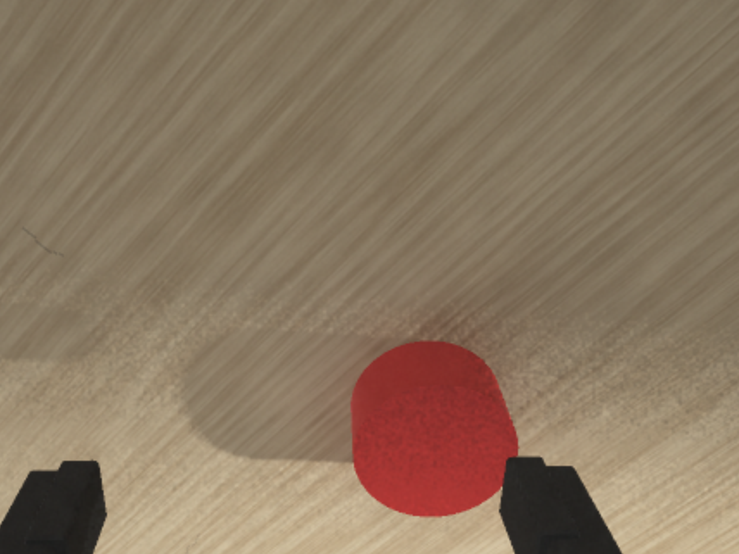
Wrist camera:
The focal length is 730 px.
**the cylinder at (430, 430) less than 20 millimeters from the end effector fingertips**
no

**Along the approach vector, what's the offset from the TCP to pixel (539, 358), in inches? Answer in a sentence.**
Projected onto the approach axis, the distance from the fingertips to pixel (539, 358) comes to 2 inches.

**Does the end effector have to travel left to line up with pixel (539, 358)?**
no

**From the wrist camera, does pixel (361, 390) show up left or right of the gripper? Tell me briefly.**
Pixel (361, 390) lies to the gripper's right.

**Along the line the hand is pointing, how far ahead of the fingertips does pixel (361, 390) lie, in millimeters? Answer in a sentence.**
In the pointing direction, the distance still to close between the jaws and pixel (361, 390) is 42 millimeters.

